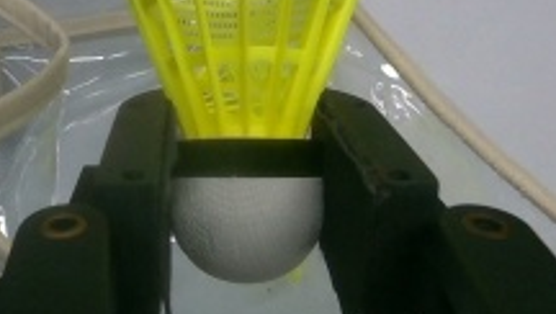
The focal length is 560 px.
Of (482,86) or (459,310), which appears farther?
(482,86)

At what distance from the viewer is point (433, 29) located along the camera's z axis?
1.262ft

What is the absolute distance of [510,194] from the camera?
369mm

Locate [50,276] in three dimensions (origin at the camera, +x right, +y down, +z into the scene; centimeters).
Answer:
(-2.5, 1.3, 6.0)

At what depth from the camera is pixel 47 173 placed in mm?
286

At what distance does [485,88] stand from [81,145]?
25.9 cm

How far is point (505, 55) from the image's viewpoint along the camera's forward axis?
39.7 cm

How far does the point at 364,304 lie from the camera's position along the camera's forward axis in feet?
0.28

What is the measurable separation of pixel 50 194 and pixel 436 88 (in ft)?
0.81

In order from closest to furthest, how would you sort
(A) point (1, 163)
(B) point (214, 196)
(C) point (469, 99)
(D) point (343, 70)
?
(B) point (214, 196), (A) point (1, 163), (D) point (343, 70), (C) point (469, 99)

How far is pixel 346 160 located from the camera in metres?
0.09

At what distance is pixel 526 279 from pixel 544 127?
0.35 m

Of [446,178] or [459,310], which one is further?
[446,178]

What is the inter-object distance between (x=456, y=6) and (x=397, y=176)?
347mm

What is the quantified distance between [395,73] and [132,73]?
0.17m

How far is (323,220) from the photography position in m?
0.10

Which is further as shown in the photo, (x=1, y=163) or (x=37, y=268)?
(x=1, y=163)

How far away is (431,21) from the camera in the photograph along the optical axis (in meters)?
0.39

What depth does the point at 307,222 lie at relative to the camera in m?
0.09

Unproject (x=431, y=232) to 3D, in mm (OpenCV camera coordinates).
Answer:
(20, 10, 80)

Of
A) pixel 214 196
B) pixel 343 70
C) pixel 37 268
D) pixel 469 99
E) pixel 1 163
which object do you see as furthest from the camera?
pixel 469 99

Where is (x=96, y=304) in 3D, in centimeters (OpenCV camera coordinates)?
(-1.9, 1.5, 5.7)

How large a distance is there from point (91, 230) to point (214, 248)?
2.7 centimetres
